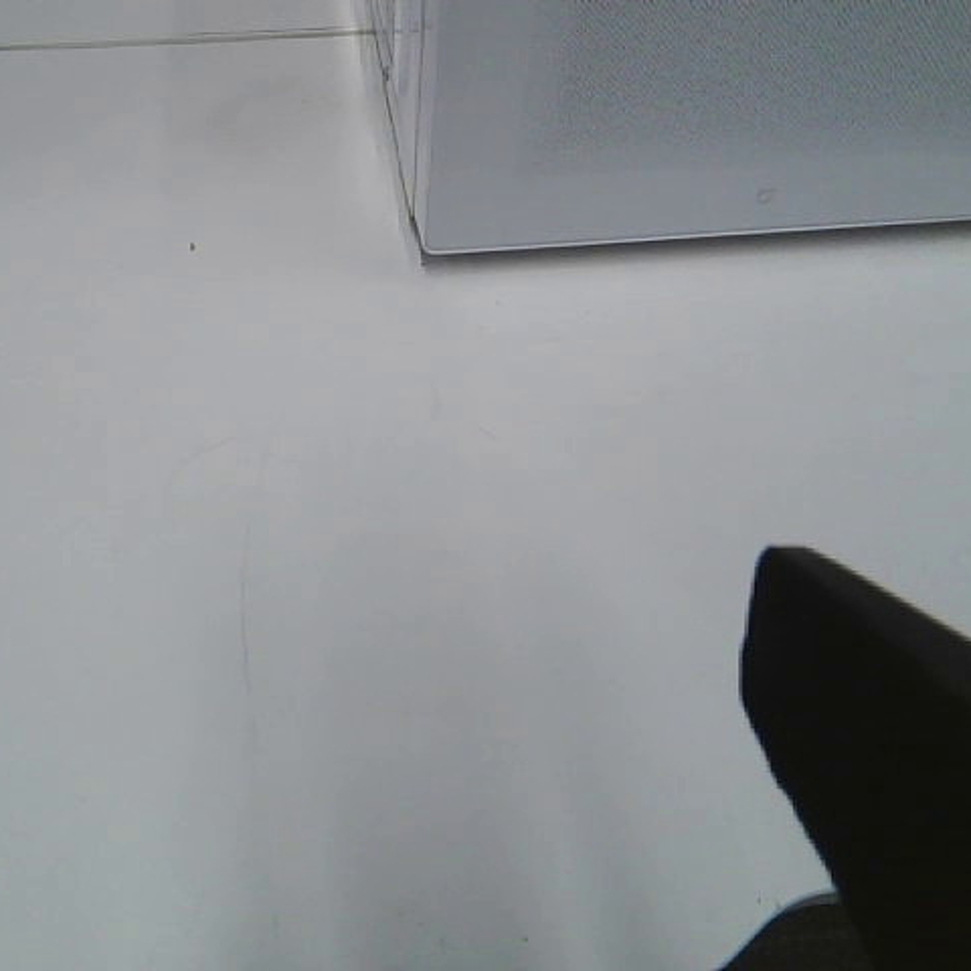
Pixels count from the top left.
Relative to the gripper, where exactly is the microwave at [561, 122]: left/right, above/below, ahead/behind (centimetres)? right 9.9 cm; up 4.5 cm; forward 38.8 cm
